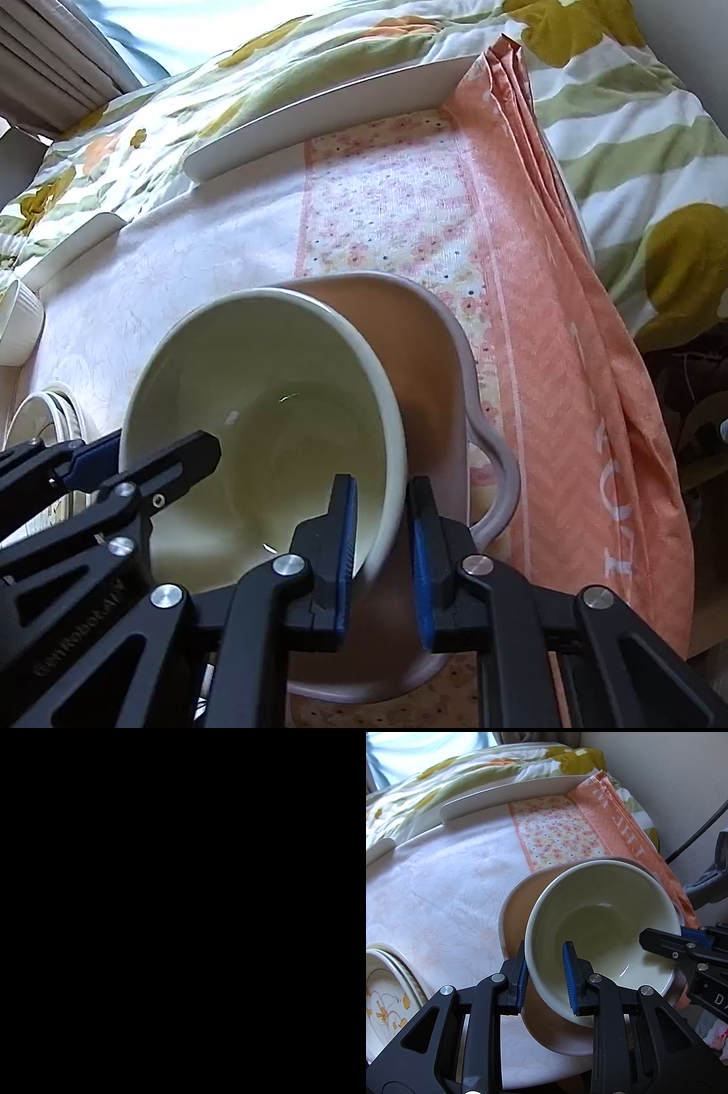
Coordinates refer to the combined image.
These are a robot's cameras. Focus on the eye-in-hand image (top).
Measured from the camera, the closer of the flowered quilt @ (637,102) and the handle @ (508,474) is the handle.
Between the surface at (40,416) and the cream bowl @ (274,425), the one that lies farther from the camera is the surface at (40,416).
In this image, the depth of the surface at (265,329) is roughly 14.1 cm.
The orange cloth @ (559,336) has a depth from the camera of 16.7 cm.
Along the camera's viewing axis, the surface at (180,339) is 14.0 cm out.
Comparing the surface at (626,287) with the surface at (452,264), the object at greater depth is the surface at (626,287).
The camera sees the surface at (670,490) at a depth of 10.2 cm.
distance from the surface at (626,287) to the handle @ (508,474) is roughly 35.5 cm
